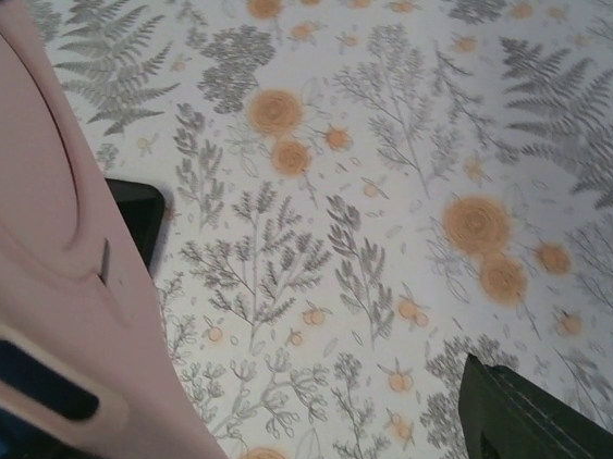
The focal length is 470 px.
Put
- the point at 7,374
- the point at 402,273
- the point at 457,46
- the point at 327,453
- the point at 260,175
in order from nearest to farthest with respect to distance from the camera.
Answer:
the point at 7,374, the point at 327,453, the point at 402,273, the point at 260,175, the point at 457,46

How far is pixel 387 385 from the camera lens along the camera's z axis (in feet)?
0.984

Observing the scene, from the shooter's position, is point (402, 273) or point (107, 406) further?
point (402, 273)

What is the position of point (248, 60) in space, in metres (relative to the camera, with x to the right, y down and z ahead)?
(-0.047, -0.138, 0.380)

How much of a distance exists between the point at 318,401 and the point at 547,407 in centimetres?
24.3

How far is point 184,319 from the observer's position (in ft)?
1.048

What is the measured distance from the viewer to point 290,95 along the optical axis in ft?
1.209

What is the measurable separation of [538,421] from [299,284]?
255mm

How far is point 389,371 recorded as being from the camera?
0.993 ft

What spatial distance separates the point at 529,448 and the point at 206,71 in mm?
366

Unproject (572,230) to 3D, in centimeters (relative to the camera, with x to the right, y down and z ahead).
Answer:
(18.5, 0.0, 32.5)

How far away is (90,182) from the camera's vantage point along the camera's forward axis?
0.356 feet

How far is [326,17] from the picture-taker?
0.389 metres

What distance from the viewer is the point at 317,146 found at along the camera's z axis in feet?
1.161

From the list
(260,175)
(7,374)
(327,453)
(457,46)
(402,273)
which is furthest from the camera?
(457,46)

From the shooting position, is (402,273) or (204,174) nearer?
(402,273)

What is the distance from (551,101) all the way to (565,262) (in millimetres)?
126

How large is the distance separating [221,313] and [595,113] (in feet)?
1.028

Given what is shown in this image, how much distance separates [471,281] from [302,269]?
0.381 feet

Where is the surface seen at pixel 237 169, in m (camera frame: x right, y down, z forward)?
(-0.052, -0.045, 0.351)

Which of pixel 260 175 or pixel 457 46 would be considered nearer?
pixel 260 175

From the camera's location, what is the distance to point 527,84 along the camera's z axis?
36.1 centimetres

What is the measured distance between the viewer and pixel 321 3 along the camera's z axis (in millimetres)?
394
